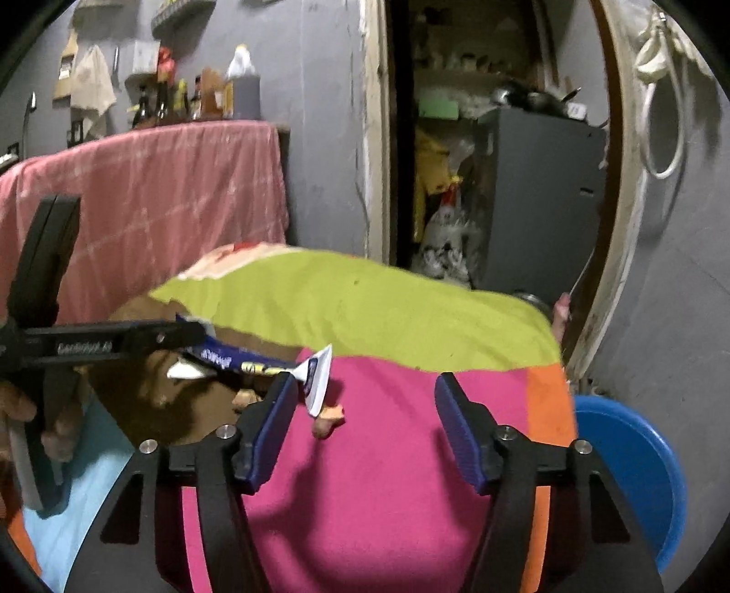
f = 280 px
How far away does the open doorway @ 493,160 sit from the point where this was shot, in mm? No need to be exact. 855
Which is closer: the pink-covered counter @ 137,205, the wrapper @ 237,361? wrapper
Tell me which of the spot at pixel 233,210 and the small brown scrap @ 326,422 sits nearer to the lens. small brown scrap @ 326,422
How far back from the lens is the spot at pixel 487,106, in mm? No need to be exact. 1343
